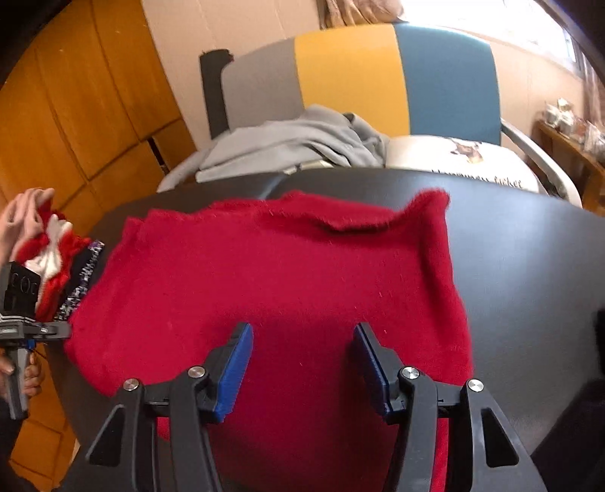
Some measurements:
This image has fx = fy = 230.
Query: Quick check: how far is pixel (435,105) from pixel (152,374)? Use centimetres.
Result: Looks like 94.4 cm.
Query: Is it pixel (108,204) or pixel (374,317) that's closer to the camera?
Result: I'd say pixel (374,317).
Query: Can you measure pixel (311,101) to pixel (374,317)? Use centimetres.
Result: My estimate is 87.0 cm.
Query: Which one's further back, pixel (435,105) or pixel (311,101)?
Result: Pixel (311,101) lies farther out.
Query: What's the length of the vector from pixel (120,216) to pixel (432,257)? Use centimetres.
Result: Somewhere around 82.6 cm.
